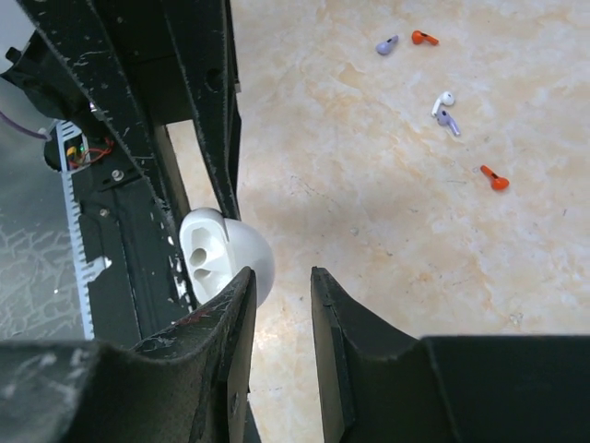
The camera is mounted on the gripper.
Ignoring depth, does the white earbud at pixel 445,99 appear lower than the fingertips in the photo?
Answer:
no
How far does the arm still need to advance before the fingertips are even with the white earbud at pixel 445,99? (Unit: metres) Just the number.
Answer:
0.286
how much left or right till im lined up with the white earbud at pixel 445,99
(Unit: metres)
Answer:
0.174 right
